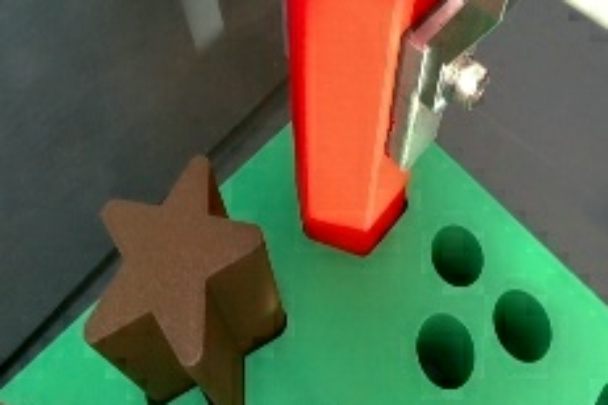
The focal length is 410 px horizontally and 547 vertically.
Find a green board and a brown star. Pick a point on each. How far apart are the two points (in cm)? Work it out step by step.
Green board: pixel (459, 358), depth ≈ 17.4 cm
Brown star: pixel (193, 293), depth ≈ 11.8 cm
Difference across the image ≈ 10.0 cm
Depth difference = 17.4 - 11.8 = 5.6 cm
Straight-line distance = √(difference across the image² + depth difference²) = √(10.0² + 5.6²) = 11.5 cm
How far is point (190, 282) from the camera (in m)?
0.120
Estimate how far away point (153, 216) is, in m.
0.130
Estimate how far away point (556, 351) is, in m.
0.155
